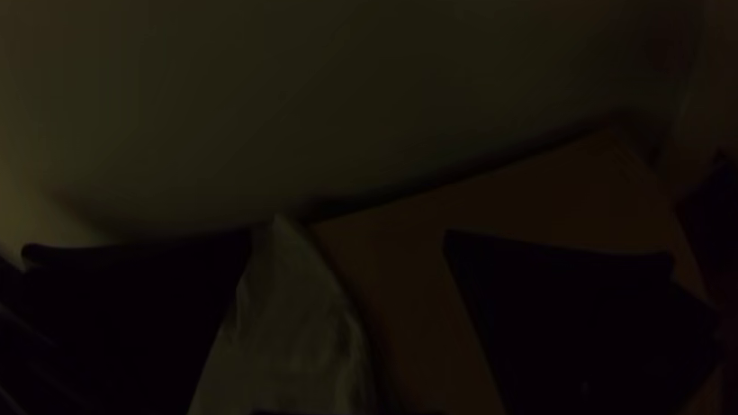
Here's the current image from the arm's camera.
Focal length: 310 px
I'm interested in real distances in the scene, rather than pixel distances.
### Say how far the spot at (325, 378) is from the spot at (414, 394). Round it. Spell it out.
eight centimetres

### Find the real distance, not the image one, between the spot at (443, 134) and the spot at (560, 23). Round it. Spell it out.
seventeen centimetres

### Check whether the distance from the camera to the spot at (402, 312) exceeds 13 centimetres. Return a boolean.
true

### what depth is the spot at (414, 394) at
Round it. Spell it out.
twenty-three centimetres

